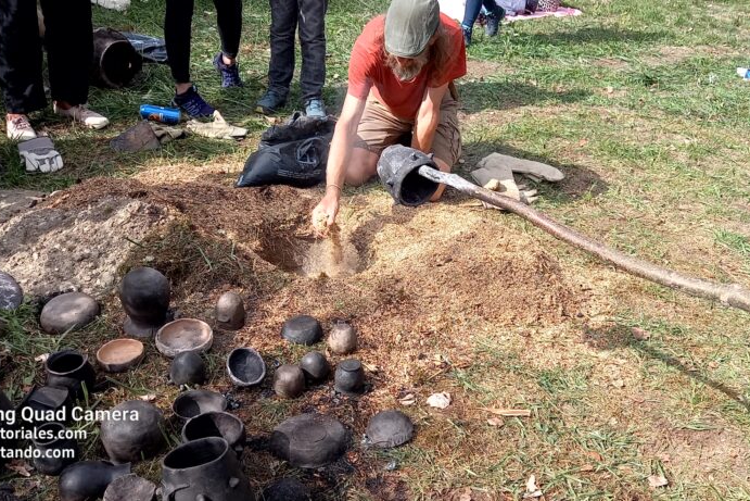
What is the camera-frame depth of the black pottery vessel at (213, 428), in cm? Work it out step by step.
Edge pixels: (182, 426), (246, 439)
Physical span parallel to the image plane ≈ 24.3 cm
Span in pixels = sqrt((246 - 182)^2 + (439 - 426)^2) = 65 px
Focal length ≈ 680 px
Distance from the camera = focal length * physical span / span in pixels = 680 * 24.3 / 65 = 254.2 cm
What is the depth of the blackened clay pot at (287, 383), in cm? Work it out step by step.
Edge pixels: (289, 364), (289, 399)
Physical span parallel to the image plane ≈ 14.7 cm
Span in pixels = 399 - 364 = 35 px
Distance from the camera = focal length * physical span / span in pixels = 680 * 14.7 / 35 = 285.6 cm
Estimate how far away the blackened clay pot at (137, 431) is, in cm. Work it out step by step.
Edge pixels: (100, 436), (165, 437)
Physical span parallel to the image plane ≈ 24.2 cm
Span in pixels = sqrt((165 - 100)^2 + (437 - 436)^2) = 65 px
Distance from the camera = focal length * physical span / span in pixels = 680 * 24.2 / 65 = 253.2 cm
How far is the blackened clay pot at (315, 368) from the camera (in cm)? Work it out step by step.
Edge pixels: (308, 352), (324, 380)
Physical span parallel to the image plane ≈ 14.3 cm
Span in pixels = sqrt((324 - 308)^2 + (380 - 352)^2) = 32 px
Distance from the camera = focal length * physical span / span in pixels = 680 * 14.3 / 32 = 303.9 cm
